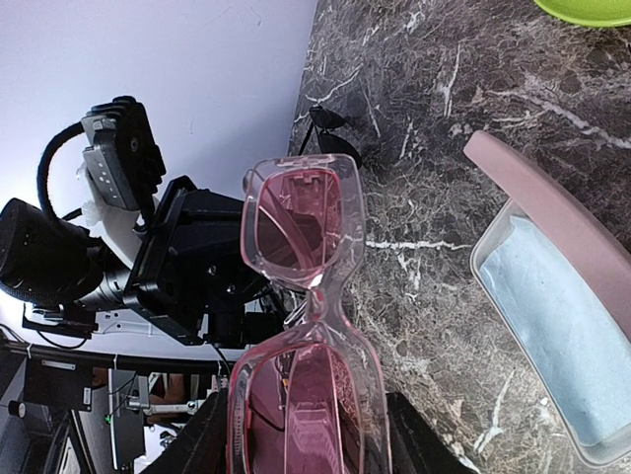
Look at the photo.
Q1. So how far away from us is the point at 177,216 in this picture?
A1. About 18.7cm from the camera.

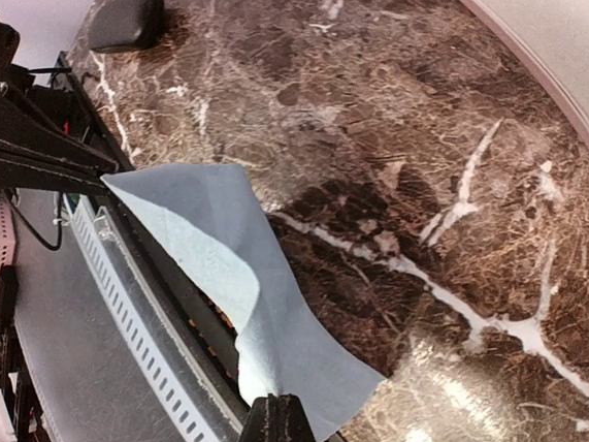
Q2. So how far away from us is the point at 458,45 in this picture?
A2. About 15.8cm from the camera.

